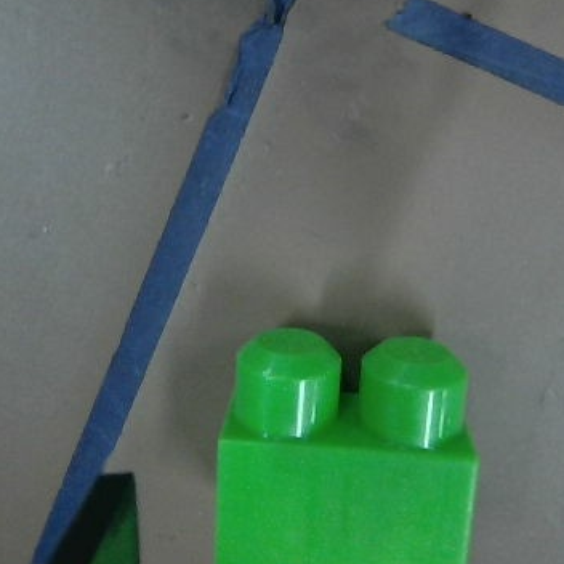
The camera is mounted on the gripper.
Measured from the camera, the green block near (345, 487) is 18.0 centimetres away.
